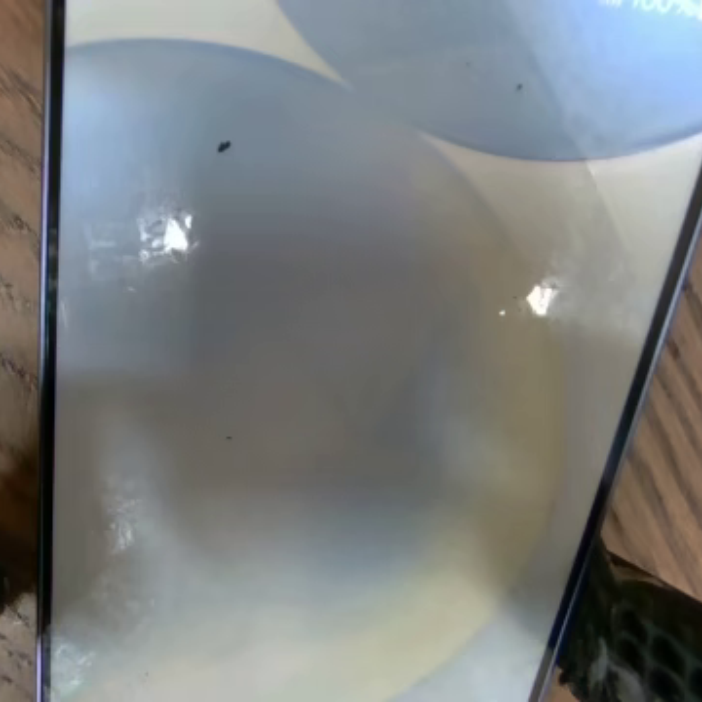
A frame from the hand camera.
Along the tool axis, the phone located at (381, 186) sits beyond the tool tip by 1 cm.
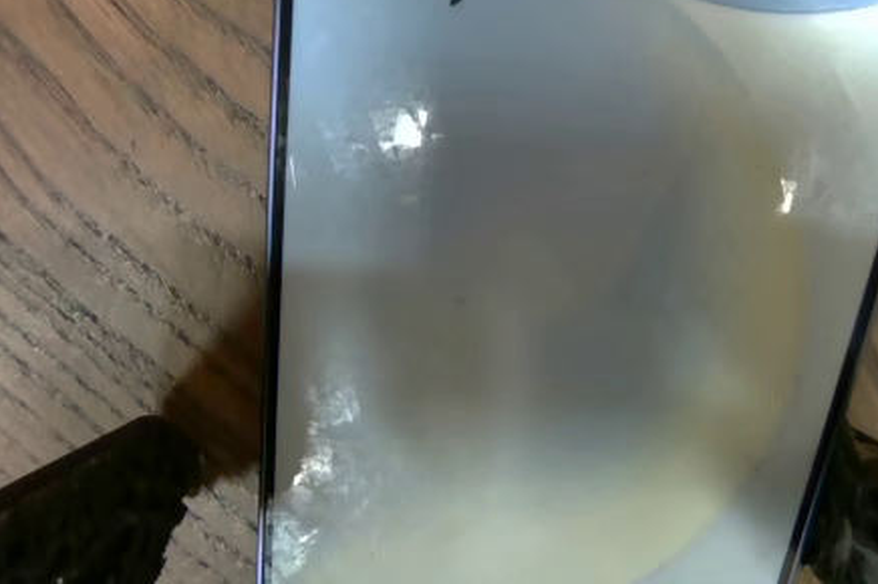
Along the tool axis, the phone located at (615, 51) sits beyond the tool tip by 1 cm.
